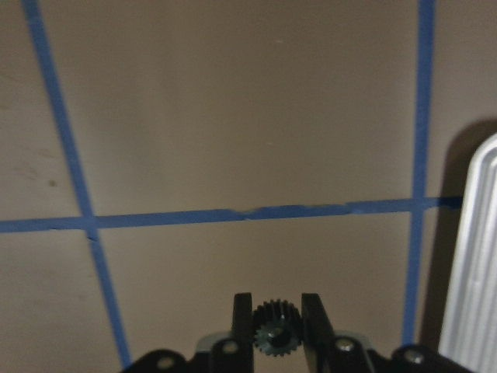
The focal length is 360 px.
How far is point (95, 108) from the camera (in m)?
0.239
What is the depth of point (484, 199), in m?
0.255
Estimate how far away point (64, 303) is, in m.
0.293
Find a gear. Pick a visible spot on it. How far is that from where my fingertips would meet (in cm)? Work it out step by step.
Where the fingertips would meet: at (276, 316), depth: about 16.0 cm
Gear: at (276, 318), depth: about 14.3 cm
Forward = object depth - fingertip depth = 14.3 - 16.0 = -1.7 cm
Right of the fingertips: about -0.1 cm
Down from the fingertips: about -0.5 cm
Distance = sqrt(forward^2 + right^2 + down^2) = sqrt((-1.7)^2 + (-0.1)^2 + (-0.5)^2) = 1.8 cm
